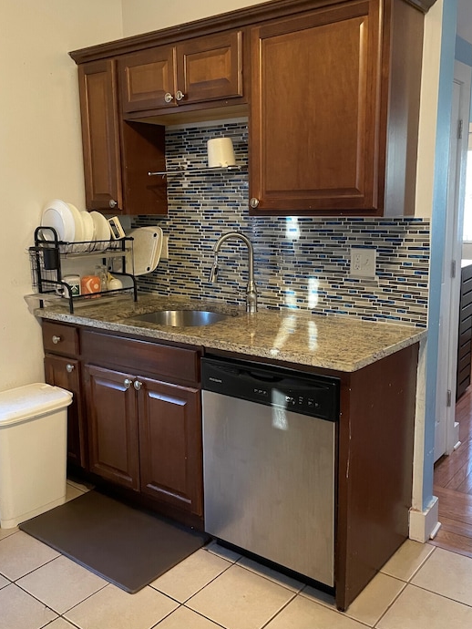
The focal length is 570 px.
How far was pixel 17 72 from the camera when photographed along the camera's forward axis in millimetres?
2662

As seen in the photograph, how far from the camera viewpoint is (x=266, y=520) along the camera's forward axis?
2.11 m

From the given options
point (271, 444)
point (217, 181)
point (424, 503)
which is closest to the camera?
point (271, 444)

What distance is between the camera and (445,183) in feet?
7.53

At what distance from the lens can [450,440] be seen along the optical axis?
10.6ft

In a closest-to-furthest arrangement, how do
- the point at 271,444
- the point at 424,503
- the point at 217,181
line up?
the point at 271,444
the point at 424,503
the point at 217,181

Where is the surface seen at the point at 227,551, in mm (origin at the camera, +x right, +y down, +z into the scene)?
(-35, 959, 2339)

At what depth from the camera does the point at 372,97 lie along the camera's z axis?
1958 millimetres

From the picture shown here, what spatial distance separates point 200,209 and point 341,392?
4.83 feet

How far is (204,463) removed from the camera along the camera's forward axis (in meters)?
2.26

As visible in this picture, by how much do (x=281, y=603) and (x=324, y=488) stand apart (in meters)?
0.47

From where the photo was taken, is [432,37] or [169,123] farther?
[169,123]

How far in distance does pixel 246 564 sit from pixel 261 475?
434 millimetres

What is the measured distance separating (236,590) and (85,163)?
7.04 feet

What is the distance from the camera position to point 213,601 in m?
2.05

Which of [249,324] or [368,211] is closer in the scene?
[368,211]

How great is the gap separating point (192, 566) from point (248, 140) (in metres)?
1.77

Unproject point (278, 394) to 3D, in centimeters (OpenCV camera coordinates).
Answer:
(15, 27, 196)

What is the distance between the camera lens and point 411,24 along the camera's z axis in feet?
6.64

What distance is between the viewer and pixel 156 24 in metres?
2.93

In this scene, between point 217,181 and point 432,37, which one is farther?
point 217,181

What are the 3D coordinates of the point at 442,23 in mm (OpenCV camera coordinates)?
(772, -1090, 2094)

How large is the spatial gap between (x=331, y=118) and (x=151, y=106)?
956mm
